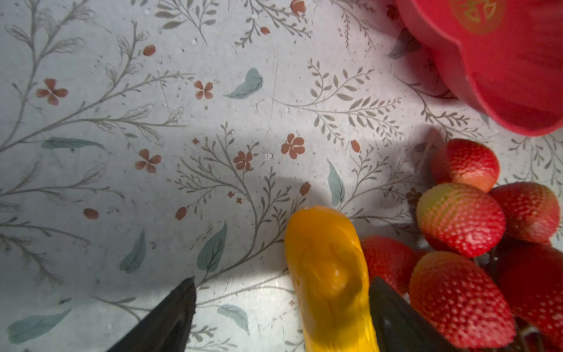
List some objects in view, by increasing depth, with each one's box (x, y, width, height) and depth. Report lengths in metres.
- red strawberry: [409, 252, 106, 96], 0.087 m
- yellow plastic pepper: [285, 207, 94, 145], 0.096 m
- red strawberry: [416, 183, 90, 75], 0.098 m
- red strawberry: [361, 236, 60, 59], 0.119 m
- red strawberry: [431, 139, 69, 53], 0.126 m

